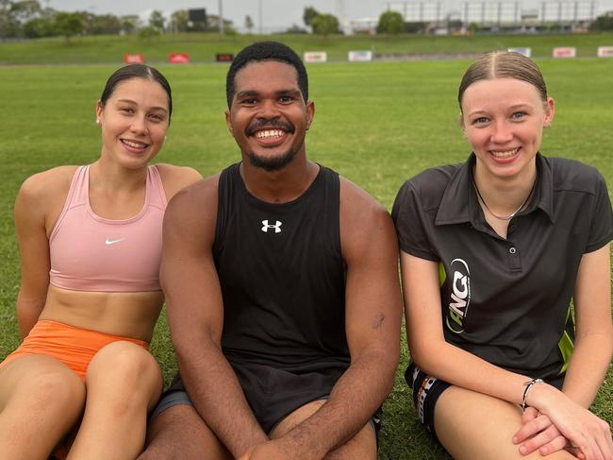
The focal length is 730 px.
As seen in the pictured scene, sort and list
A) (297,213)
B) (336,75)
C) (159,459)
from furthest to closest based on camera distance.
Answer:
1. (336,75)
2. (297,213)
3. (159,459)

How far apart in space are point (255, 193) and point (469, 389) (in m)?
1.21

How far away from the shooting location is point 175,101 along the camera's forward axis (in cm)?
2239

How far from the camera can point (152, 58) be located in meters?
66.7

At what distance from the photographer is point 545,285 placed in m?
3.01

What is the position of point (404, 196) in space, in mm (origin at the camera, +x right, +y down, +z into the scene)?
(422, -143, 3152)

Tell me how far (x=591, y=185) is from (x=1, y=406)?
8.39 feet

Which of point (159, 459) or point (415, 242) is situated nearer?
point (159, 459)

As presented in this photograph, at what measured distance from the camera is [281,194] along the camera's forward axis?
10.3 ft

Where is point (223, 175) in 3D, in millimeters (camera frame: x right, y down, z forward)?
(-369, -242, 3223)

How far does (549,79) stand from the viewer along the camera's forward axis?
94.3ft

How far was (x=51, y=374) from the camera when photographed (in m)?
2.82

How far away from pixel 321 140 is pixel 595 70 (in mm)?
24422

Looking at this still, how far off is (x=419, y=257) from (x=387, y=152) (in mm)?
9362

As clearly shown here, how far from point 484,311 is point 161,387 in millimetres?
1411

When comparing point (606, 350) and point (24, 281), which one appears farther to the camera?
point (24, 281)

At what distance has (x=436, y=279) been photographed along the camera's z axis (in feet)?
10.2

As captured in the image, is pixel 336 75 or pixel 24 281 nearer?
pixel 24 281

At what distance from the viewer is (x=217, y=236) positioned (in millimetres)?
3127

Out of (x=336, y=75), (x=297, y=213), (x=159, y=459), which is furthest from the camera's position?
(x=336, y=75)

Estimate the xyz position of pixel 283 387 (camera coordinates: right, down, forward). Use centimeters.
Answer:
(-10, 66, 305)

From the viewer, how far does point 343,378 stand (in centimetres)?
287

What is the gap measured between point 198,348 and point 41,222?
113 centimetres
